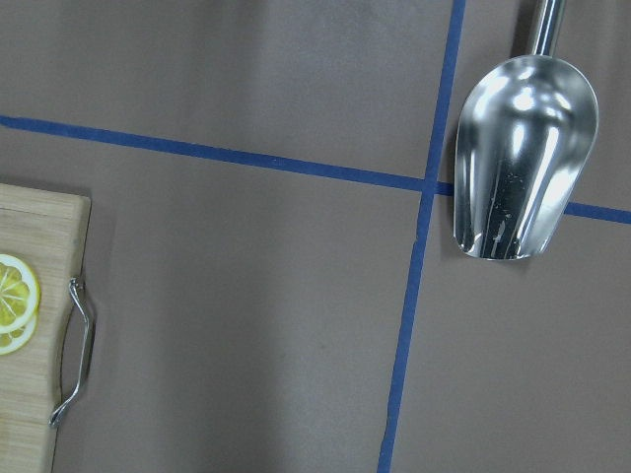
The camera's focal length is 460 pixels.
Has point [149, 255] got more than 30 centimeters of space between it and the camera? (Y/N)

Y

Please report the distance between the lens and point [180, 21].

35.9 centimeters

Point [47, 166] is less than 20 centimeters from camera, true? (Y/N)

N

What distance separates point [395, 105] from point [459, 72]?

5.7 centimeters

